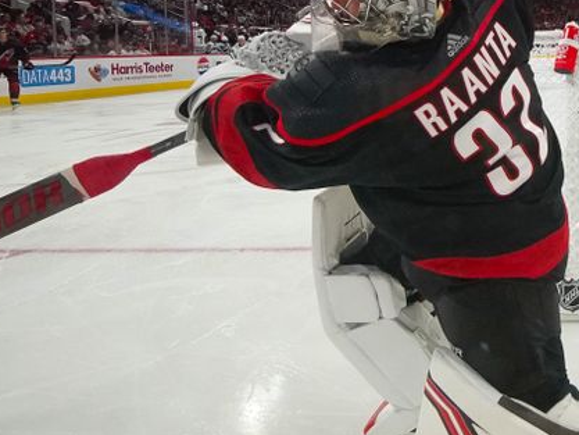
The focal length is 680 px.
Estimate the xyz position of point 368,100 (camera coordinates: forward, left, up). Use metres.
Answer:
(0.90, -0.10, 0.15)

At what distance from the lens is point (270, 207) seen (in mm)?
3681

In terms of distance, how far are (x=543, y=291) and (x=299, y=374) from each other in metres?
0.93

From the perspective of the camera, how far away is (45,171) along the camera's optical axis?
4.68m

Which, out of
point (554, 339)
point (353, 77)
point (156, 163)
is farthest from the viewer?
point (156, 163)

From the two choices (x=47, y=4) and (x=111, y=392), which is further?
(x=47, y=4)

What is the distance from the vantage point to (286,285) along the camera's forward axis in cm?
252

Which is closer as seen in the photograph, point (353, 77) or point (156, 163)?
point (353, 77)

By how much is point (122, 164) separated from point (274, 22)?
21.8m

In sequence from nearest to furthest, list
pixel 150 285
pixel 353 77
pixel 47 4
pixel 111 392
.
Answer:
pixel 353 77
pixel 111 392
pixel 150 285
pixel 47 4

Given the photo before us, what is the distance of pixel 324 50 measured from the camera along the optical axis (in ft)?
3.42

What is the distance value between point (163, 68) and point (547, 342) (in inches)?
490

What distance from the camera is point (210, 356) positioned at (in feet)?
6.47

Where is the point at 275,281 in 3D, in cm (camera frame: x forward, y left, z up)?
(257, 5, -23)

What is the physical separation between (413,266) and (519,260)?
0.53ft

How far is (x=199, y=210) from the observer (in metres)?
3.61

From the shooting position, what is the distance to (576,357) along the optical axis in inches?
77.3

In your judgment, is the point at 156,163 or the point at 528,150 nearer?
the point at 528,150

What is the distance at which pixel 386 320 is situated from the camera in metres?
1.21

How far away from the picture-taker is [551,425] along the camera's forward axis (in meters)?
0.95

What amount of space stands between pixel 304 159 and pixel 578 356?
138 centimetres

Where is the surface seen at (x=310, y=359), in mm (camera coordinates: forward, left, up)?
(1961, -57, -395)

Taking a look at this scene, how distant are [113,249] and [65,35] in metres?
8.68
